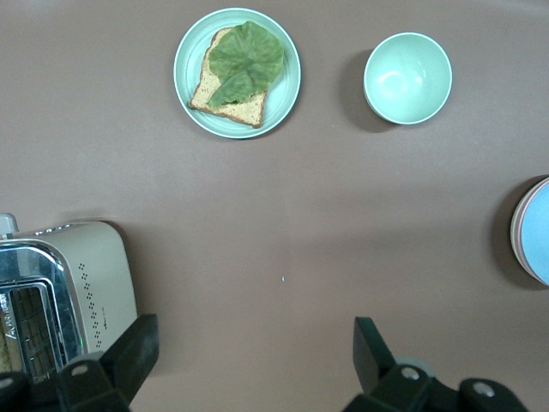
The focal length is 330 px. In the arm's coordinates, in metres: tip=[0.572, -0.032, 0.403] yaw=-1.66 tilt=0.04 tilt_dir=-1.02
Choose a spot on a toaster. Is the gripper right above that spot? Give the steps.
Toaster: at (67, 299)
Where the gripper would land: (264, 230)
Gap right in the image ≈ -0.236 m
Gap up in the image ≈ -0.055 m
Image right, in the arm's axes = (cos(yaw), sin(yaw)) = (cos(-1.66), sin(-1.66)) = (-0.089, -0.996)
Image up, in the arm's axes = (-sin(yaw), cos(yaw)) = (0.996, -0.089)
Move = gap right × image right + gap up × image up = -0.236 × (-0.089, -0.996) + (-0.055) × (0.996, -0.089) = (-0.034, 0.240) m
Goal = tip + move = (0.572, -0.032) + (-0.034, 0.240) = (0.538, 0.208) m
Distance to move = √((-0.034)² + 0.240²) = 0.242 m
Lined up (within 0.02 m)? 0.242 ≥ 0.02, so no
